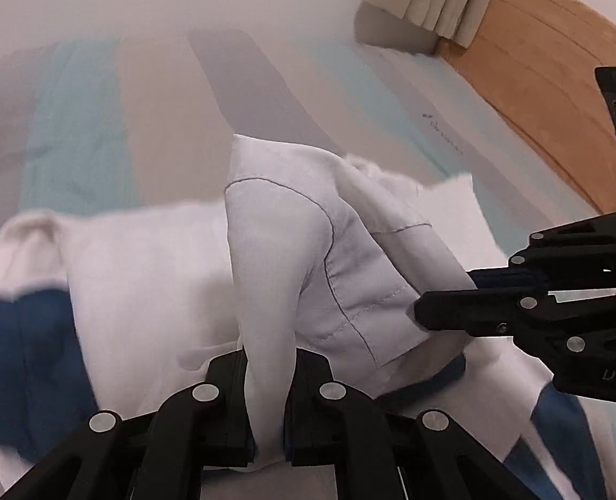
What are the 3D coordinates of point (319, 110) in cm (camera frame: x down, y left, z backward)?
(-22.7, -2.4, -50.6)

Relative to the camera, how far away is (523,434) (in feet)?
0.65

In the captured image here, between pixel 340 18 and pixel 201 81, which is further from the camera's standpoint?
pixel 340 18

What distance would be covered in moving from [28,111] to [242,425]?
0.52 metres

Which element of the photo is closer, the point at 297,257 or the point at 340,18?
the point at 297,257

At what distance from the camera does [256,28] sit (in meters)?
0.69

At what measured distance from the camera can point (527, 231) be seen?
18.74 inches

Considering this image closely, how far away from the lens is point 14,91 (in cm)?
32.9

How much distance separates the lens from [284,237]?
3.30 inches

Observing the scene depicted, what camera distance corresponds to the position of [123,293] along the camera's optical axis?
0.647ft

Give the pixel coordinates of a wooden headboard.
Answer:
(549, 76)

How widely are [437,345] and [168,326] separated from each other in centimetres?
16.1

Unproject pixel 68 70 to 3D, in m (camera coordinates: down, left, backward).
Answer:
(-0.319, 0.402, -0.395)

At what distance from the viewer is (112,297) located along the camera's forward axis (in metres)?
0.19

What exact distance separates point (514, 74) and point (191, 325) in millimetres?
1180

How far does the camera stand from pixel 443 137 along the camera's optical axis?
24.52 inches

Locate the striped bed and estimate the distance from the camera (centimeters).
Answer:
(163, 104), 39.5 centimeters

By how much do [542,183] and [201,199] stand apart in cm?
82.1

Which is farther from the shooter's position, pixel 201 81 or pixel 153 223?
pixel 201 81
